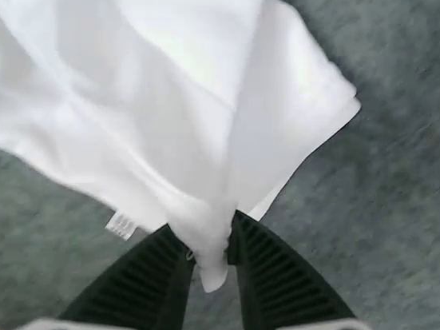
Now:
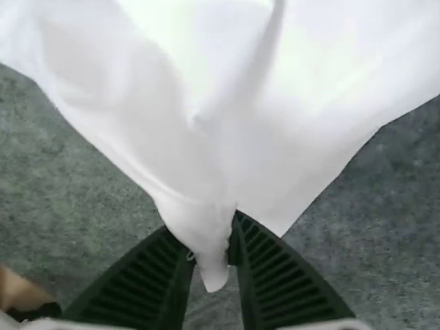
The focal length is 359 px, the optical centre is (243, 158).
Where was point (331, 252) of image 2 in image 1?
hidden
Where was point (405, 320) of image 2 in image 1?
hidden
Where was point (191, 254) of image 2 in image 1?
on the gripper
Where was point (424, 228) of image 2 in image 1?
[337, 249]
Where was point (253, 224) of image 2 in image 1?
on the gripper
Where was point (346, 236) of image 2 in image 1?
hidden
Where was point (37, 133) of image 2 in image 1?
[17, 199]
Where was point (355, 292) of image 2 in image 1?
hidden
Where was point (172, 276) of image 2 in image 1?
on the gripper
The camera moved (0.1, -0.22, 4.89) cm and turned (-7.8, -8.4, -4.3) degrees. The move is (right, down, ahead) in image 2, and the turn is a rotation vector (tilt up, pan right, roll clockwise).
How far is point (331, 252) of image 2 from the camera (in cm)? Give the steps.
In image 1: hidden, so can't triangulate
Depth: about 19.1 cm
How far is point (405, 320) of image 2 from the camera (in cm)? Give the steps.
In image 1: hidden, so can't triangulate
Depth: about 21.1 cm
